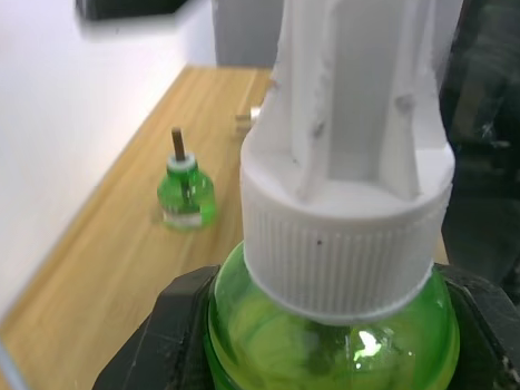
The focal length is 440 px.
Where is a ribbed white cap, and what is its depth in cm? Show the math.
Location: (350, 164)
Edges: (243, 148), (449, 148)
Apparent size = 449 - 243 = 206 px
Actual size ~ 2.8 cm
Distance = focal length * actual size / apparent size = 440 * 2.8 / 206 = 6.0 cm
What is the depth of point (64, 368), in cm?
24.1
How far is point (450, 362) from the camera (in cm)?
6.9
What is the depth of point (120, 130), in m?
0.404
